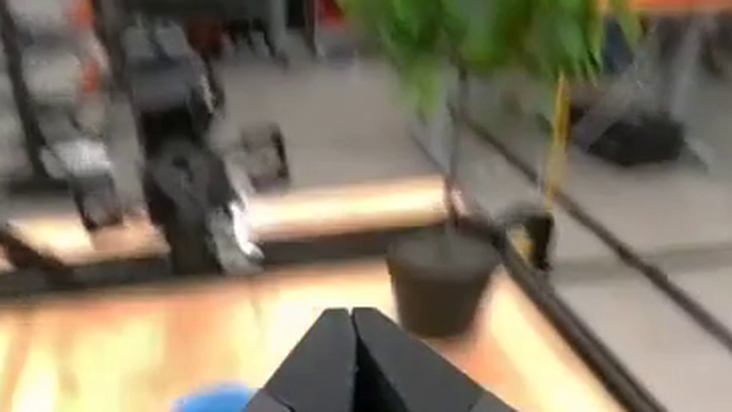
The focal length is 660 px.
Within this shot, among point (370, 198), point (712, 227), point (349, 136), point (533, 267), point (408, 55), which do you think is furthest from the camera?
point (349, 136)

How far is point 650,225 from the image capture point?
8.194ft

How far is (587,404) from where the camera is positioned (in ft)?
1.951

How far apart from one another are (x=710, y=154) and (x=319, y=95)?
1.812 m

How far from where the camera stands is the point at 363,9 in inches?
18.83

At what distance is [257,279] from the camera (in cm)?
73.5

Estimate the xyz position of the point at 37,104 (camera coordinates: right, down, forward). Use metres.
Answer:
(-1.262, -0.393, 2.385)

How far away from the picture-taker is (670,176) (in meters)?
2.862

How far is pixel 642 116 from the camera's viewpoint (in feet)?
9.566

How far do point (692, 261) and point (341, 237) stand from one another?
6.118 ft

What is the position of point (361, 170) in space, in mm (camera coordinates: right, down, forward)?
(-25, -141, 2666)

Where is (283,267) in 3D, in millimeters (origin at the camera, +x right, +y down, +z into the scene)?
(-98, 72, 757)

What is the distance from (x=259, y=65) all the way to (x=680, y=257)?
2.476 metres

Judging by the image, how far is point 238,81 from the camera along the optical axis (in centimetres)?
359.1

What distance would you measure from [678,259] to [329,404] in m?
2.459

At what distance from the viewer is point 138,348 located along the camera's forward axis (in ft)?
2.034

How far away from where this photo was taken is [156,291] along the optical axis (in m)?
0.705

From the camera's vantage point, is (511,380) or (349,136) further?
(349,136)

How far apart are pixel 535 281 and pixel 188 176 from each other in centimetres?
40.0

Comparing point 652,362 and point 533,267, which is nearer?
point 533,267

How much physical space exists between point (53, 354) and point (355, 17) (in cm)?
42.8

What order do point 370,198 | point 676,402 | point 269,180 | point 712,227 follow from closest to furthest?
point 269,180 → point 370,198 → point 676,402 → point 712,227

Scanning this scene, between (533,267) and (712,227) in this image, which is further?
(712,227)
